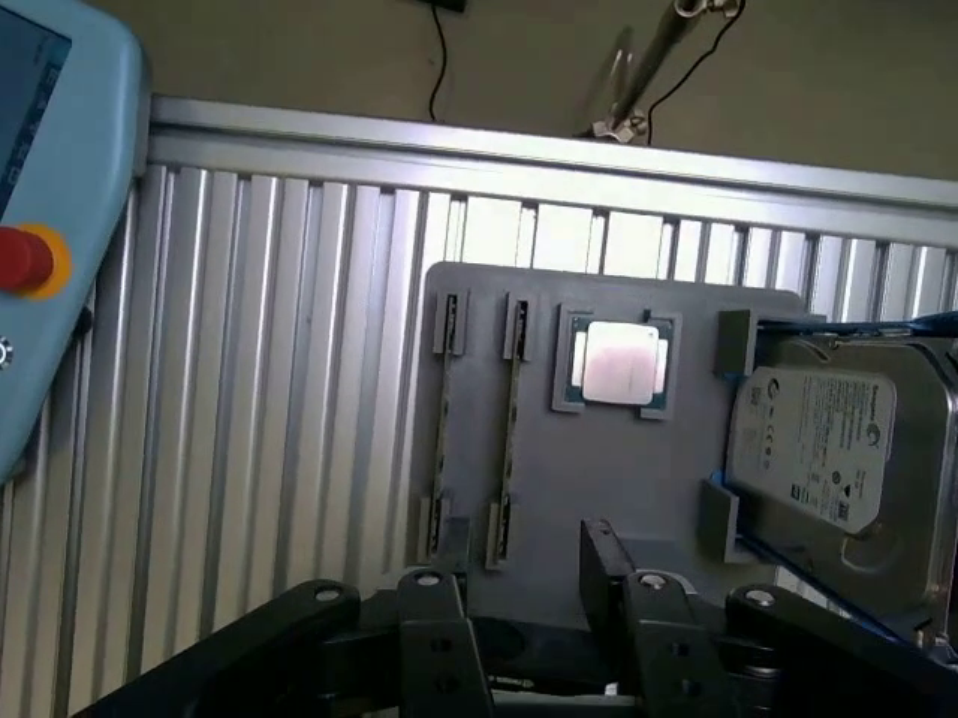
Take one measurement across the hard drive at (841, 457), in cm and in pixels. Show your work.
True size ≈ 9.6 cm
Opposite edges: (840, 595), (843, 339)
Size in pixels = √((843 - 840)² + (595 - 339)²) = 256 px
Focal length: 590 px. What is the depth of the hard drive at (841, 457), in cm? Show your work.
Depth = focal length · true size / size in pixels = 590 · 9.6 / 256 = 22.1 cm
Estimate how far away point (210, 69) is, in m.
1.176
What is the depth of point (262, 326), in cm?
32.9
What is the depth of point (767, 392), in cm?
28.1
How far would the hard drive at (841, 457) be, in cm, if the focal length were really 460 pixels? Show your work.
Depth = focal length · true size / size in pixels = 460 · 9.6 / 256 = 17.2 cm
